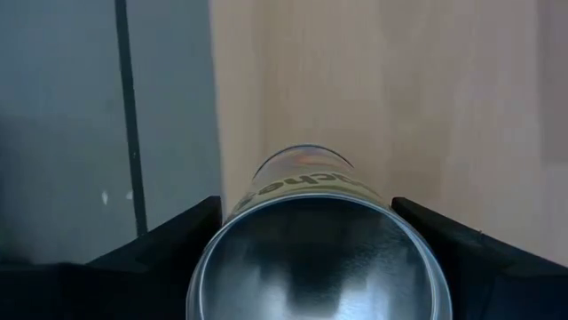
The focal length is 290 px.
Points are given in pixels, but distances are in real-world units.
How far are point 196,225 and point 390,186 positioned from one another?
5.16 inches

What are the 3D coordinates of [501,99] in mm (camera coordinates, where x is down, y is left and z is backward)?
(-35, -119, -156)

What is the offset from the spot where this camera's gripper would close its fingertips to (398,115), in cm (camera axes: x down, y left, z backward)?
(-4.8, -5.7, -6.3)

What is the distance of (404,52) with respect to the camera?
0.554ft

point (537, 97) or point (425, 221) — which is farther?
point (537, 97)

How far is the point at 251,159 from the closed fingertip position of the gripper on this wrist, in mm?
100

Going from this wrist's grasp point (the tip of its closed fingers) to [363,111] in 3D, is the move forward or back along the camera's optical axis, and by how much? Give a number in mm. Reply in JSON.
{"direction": "forward", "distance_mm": 68}

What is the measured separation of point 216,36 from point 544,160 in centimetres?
21.4

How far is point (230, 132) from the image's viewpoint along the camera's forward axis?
0.672 feet

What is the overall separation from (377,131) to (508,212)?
0.277 feet

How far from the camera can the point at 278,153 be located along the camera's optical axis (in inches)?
7.71

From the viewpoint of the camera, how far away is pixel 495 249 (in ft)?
0.221

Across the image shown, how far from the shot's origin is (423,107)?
0.168 meters

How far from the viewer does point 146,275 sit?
5.6cm

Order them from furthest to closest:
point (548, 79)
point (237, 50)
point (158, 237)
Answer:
point (237, 50), point (548, 79), point (158, 237)

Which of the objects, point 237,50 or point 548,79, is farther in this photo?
point 237,50

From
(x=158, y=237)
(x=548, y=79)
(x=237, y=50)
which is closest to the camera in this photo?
(x=158, y=237)

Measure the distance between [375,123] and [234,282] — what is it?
13.2cm

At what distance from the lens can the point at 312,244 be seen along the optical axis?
8.0 centimetres

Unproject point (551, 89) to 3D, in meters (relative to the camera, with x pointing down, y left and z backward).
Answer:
(-0.038, -0.140, -0.150)

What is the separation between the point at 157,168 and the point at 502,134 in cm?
116.2

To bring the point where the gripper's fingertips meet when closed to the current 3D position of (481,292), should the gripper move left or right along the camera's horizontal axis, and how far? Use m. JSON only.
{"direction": "right", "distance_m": 0.034}

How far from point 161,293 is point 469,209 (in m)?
0.168

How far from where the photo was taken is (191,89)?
1.077 metres

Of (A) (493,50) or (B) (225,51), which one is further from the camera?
(B) (225,51)

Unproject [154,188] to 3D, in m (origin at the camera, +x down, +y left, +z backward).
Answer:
(0.105, 0.525, -1.147)

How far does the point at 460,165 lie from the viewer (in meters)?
0.164
